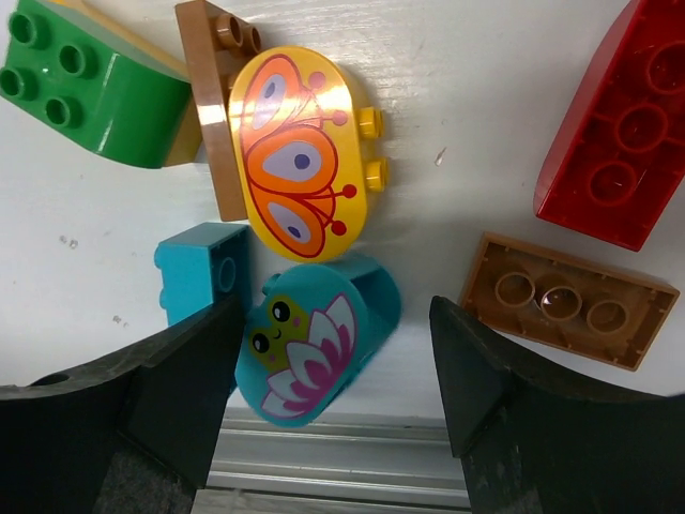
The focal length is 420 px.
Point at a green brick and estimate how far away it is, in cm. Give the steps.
Location: (72, 74)
Opposite edges: (61, 133), (118, 38)
Apparent size = √((118 - 61)² + (133 - 38)²) = 111 px
True size ≈ 3.4 cm
Distance from the camera = focal length · true size / apparent size = 420 · 3.4 / 111 = 12.9 cm
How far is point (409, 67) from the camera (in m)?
0.14
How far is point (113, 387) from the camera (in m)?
0.07
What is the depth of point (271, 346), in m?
0.14
